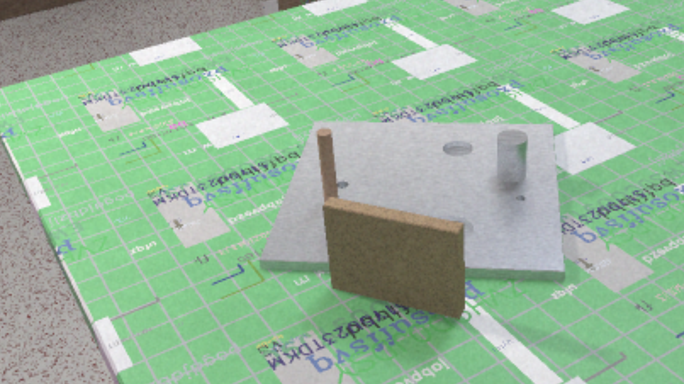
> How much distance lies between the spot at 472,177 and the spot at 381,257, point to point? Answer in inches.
5.9
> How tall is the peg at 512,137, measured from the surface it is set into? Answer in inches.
1.3
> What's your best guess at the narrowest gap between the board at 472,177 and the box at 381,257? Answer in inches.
0.3
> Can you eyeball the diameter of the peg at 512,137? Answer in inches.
0.9
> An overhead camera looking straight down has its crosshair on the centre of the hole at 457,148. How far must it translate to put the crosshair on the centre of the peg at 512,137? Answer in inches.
2.2
